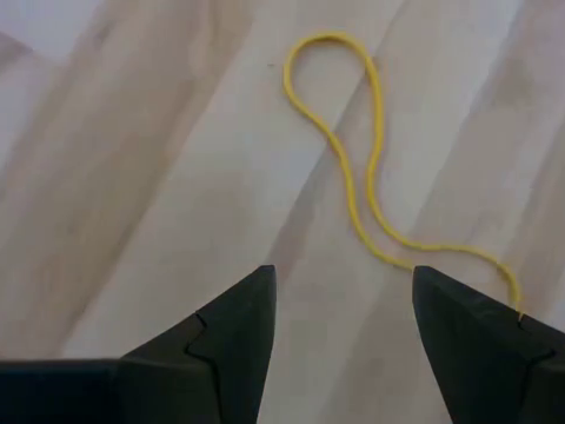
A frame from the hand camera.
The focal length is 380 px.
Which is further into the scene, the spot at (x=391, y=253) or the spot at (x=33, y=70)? spot at (x=391, y=253)
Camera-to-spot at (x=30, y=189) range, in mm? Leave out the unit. 124
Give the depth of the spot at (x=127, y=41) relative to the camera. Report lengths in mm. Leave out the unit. 128
